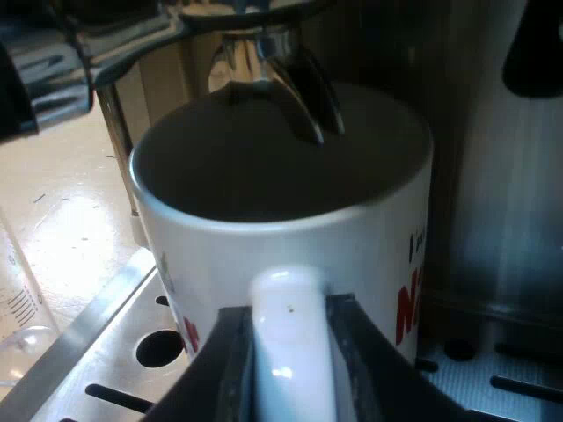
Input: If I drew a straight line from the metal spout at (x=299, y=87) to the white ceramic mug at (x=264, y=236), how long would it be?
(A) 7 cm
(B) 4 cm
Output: B
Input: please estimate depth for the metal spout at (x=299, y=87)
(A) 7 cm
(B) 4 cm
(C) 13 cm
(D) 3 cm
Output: C
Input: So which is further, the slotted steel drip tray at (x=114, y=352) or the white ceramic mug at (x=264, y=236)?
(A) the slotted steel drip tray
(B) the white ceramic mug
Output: A
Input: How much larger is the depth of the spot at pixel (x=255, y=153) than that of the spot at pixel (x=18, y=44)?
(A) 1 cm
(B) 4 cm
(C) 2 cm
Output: B
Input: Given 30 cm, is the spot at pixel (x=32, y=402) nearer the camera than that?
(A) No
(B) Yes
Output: B
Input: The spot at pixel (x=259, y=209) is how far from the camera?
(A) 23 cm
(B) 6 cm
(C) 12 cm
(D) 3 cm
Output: C
